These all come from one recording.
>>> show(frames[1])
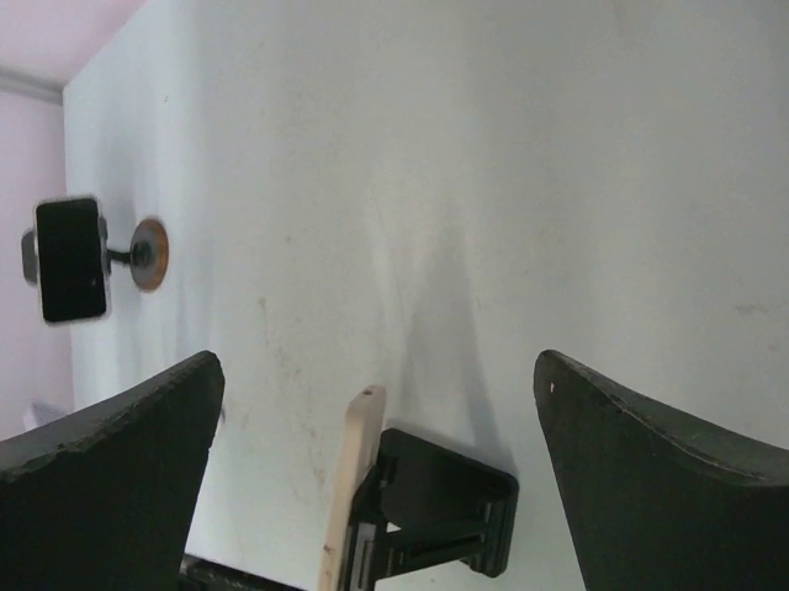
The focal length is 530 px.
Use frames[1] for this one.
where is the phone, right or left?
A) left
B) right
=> A
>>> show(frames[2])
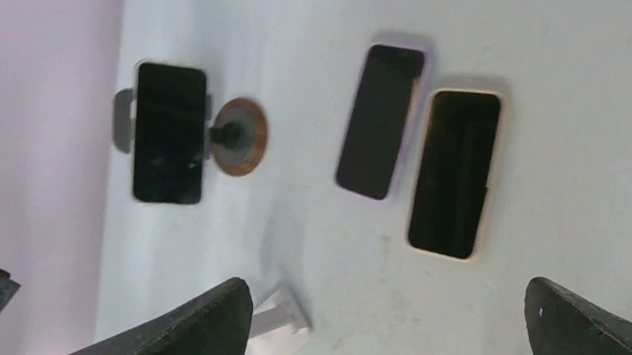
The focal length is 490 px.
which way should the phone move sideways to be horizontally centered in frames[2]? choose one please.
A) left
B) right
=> B
